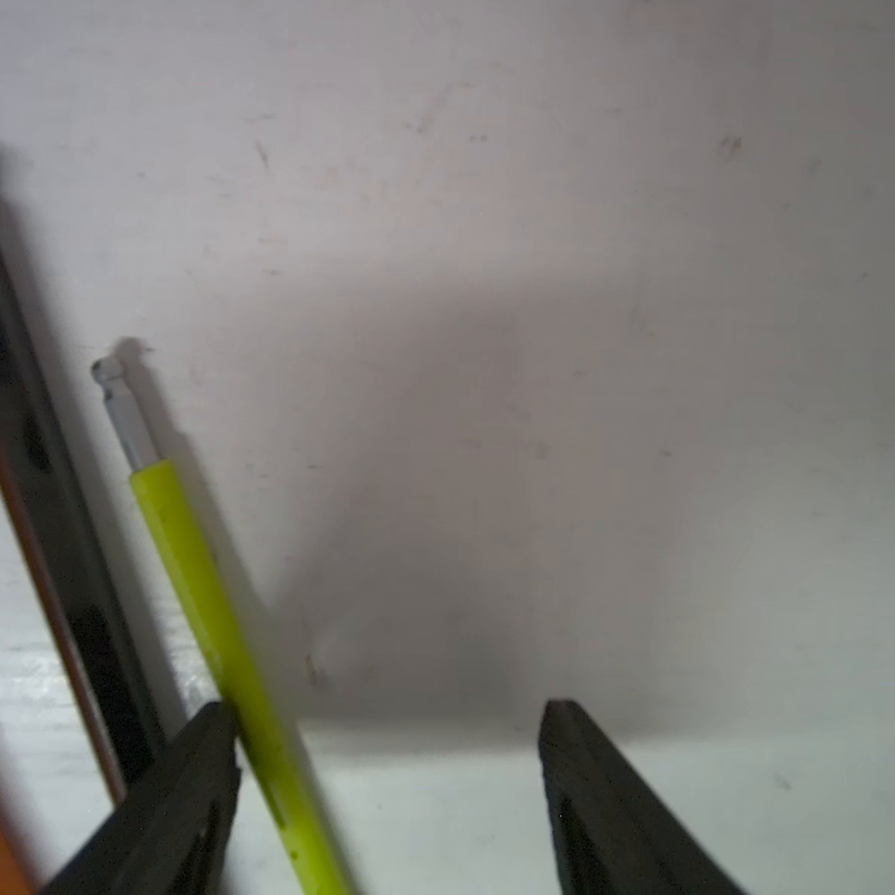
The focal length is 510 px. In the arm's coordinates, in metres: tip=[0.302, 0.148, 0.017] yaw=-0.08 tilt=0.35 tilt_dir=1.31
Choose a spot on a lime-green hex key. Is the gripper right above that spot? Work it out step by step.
Lime-green hex key: pixel (165, 507)
Where the gripper would land: (385, 697)
Error right in the image ≈ -0.040 m
Error up in the image ≈ 0.038 m
Image right, in the arm's axes = (cos(yaw), sin(yaw)) = (cos(-0.08), sin(-0.08)) = (0.997, -0.080)
Image up, in the arm's axes = (-sin(yaw), cos(yaw)) = (0.080, 0.997)
Move = error right × image right + error up × image up = -0.040 × (0.997, -0.080) + 0.038 × (0.080, 0.997) = (-0.037, 0.041) m
Goal = tip + move = (0.302, 0.148) + (-0.037, 0.041) = (0.265, 0.189) m
Distance to move = √((-0.037)² + 0.041²) = 0.055 m
Lined up (within 0.02 m)? 0.055 ≥ 0.02, so no
